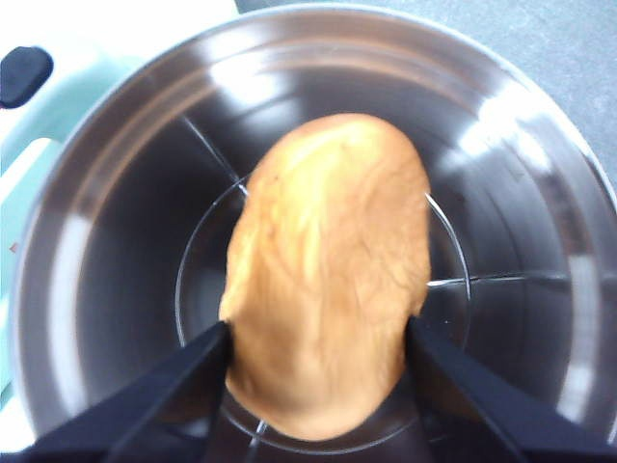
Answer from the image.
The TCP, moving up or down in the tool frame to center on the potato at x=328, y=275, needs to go 25 millimetres up.
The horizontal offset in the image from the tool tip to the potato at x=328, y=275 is 2 millimetres to the right.
